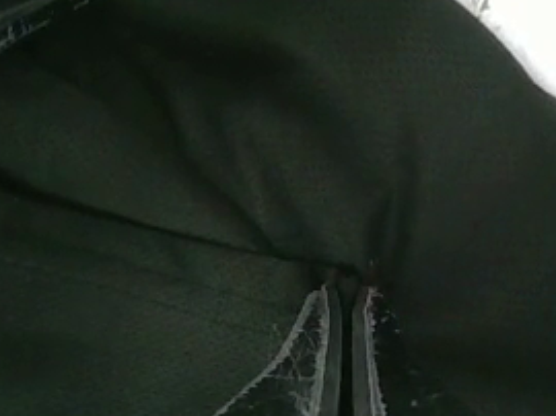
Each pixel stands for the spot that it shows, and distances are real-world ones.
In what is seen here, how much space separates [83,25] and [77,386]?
7.3 centimetres

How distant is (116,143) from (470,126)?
2.78 inches

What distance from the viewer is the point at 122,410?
16.2 centimetres

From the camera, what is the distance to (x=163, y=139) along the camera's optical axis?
0.166 metres

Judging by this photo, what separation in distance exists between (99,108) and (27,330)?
1.85 inches

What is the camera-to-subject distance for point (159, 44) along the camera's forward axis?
6.55 inches

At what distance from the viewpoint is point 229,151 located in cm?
16.2

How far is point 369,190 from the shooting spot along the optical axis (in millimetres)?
155

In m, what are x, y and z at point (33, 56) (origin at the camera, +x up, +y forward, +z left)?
(0.031, 0.170, 0.049)

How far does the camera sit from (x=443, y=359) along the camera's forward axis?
154mm

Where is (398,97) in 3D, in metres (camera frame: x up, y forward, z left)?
(0.021, 0.153, -0.023)

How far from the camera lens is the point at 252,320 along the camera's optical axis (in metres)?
0.160

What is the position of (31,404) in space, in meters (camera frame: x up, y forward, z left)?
(-0.039, 0.165, 0.048)

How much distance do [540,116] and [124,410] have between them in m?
0.099

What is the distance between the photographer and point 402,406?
0.092m

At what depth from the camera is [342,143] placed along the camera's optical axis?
156mm

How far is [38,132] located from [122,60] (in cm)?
2.2
